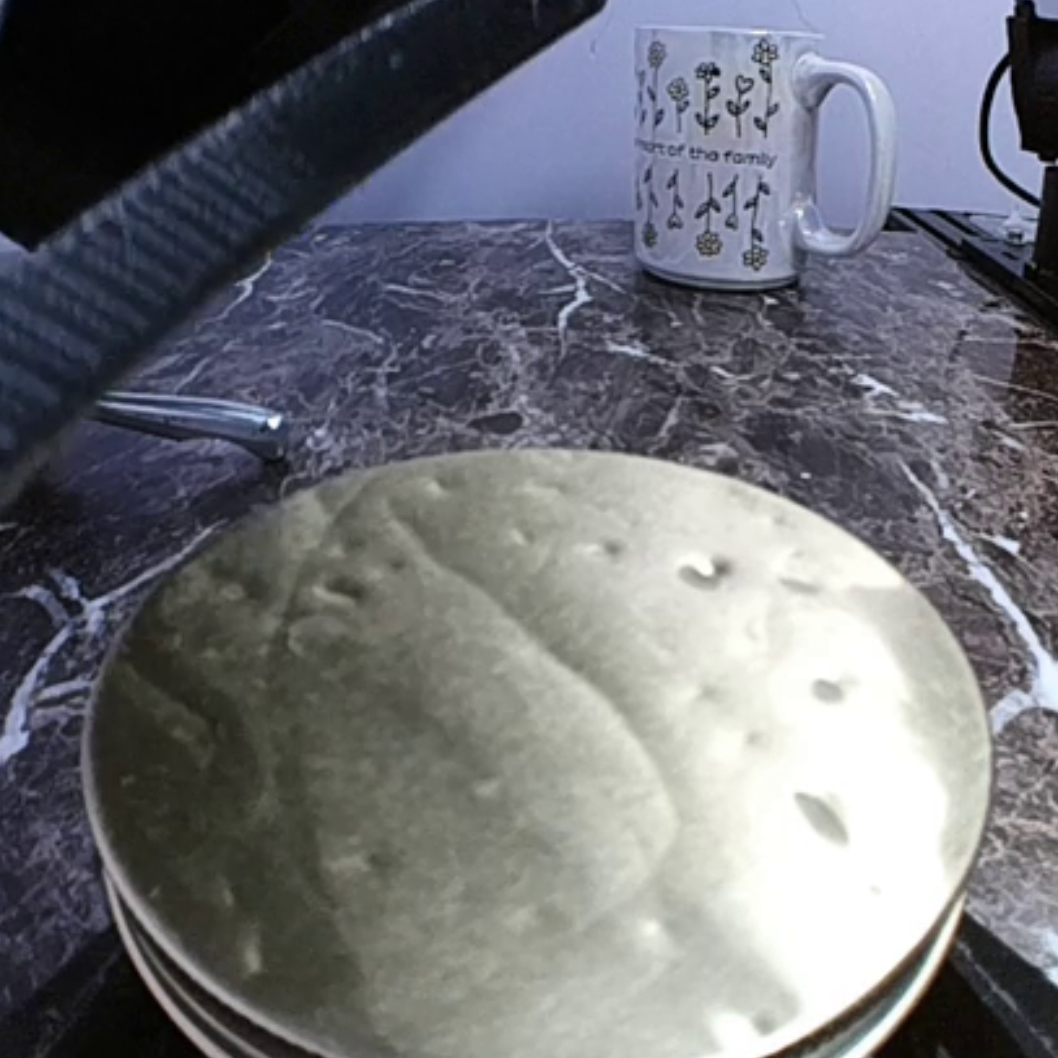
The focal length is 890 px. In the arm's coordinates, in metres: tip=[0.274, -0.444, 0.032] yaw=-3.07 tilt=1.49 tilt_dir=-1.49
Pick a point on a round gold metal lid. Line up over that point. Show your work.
Round gold metal lid: at (518, 770)
Going straight down, the gripper lands at: (536, 948)
Offset right in the picture: about -0.001 m
Offset up in the picture: about -0.009 m, ignoring height (the point only appears above the landing spot because of the viewpoint)
Picture right, in the arm's axes = (cos(yaw), sin(yaw)) = (cos(-3.07), sin(-3.07)) = (-0.997, -0.072)
Picture up, in the arm's axes = (-sin(yaw), cos(yaw)) = (0.072, -0.997)
Move = offset right * picture right + offset up * picture up = -0.001 * (-0.997, -0.072) + (-0.009) * (0.072, -0.997) = (0.000, 0.009) m
Goal = tip + move = (0.274, -0.444) + (0.000, 0.009) = (0.274, -0.435) m
Distance to move = sqrt(0.000^2 + 0.009^2) = 0.009 m
Lined up before moving (within 0.02 m)? 0.009 < 0.02, so yes
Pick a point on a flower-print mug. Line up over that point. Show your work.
Flower-print mug: at (731, 100)
Going straight down, the gripper lands at: (536, 948)
Offset right in the picture: about 0.089 m
Offset up in the picture: about 0.326 m
Picture right, in the arm's axes = (cos(yaw), sin(yaw)) = (cos(-3.07), sin(-3.07)) = (-0.997, -0.072)
Picture up, in the arm's axes = (-sin(yaw), cos(yaw)) = (0.072, -0.997)
Move = offset right * picture right + offset up * picture up = 0.089 * (-0.997, -0.072) + 0.326 * (0.072, -0.997) = (-0.065, -0.331) m
Goal = tip + move = (0.274, -0.444) + (-0.065, -0.331) = (0.209, -0.775) m
Distance to move = sqrt((-0.065)^2 + (-0.331)^2) = 0.337 m
Lined up before moving (within 0.02 m)? 0.337 >= 0.02, so no
